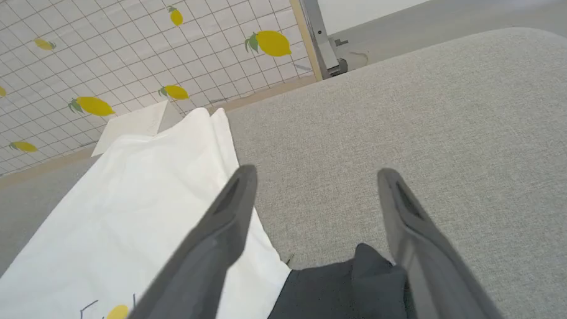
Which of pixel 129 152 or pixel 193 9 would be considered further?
pixel 193 9

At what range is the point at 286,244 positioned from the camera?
26.0cm

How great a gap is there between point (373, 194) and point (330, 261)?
68 mm

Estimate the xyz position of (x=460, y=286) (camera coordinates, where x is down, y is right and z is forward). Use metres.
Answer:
(0.027, 0.038, 0.064)

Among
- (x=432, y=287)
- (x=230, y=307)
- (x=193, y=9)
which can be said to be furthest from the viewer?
(x=193, y=9)

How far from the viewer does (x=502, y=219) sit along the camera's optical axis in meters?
0.218

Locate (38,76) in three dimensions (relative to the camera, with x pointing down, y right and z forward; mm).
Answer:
(-238, -704, 902)

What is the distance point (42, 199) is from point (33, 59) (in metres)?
0.632

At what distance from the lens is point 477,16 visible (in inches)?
37.05

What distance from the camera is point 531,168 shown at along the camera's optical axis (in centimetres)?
23.5

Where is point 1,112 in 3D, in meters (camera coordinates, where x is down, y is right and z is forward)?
(-0.149, -0.885, 0.988)

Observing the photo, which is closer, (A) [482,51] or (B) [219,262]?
(B) [219,262]

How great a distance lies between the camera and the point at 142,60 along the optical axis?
880 mm

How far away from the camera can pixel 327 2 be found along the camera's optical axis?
37.46 inches

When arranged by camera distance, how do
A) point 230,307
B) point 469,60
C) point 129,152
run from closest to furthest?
point 230,307
point 469,60
point 129,152

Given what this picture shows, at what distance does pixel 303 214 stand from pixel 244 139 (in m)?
0.140

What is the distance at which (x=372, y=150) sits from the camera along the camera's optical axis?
29.6cm

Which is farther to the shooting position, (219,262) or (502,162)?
(502,162)

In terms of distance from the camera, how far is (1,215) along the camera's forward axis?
1.523 feet

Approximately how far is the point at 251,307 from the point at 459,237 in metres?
0.164

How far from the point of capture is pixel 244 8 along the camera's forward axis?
782 millimetres

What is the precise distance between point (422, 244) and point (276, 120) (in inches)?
12.34

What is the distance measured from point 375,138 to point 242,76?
2.318ft
